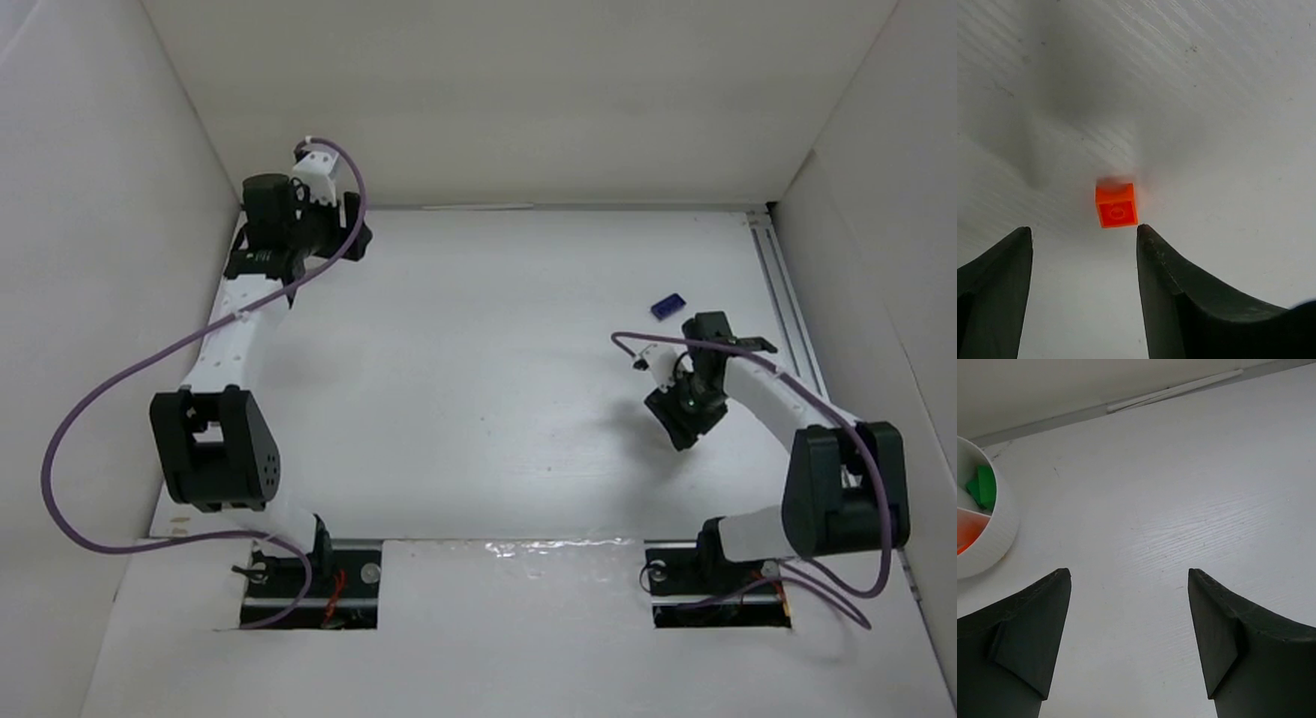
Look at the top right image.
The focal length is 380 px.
**Please compare the little orange lego at pixel (1116, 204) and the white worktop at pixel (1250, 73) and say which is nearer to the camera. Format: JSON**
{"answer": "white worktop"}

**Grasp planning: width of the little orange lego at pixel (1116, 204), in meters? Format: JSON**
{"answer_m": 0.016}

